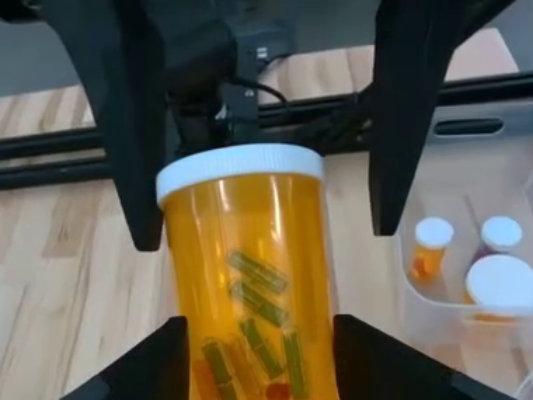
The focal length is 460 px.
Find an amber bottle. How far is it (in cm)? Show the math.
Pixel: (253, 316)
Endpoints: (178, 302), (329, 290)
Span in the image = sqrt((329 - 178)^2 + (302 - 290)^2) = 151 px
Physical span: about 3.6 cm
Distance = focal length * physical span / span in the image = 460 * 3.6 / 151 = 11.0 cm
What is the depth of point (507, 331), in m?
0.329
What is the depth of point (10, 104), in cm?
66.3
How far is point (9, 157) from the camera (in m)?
0.591
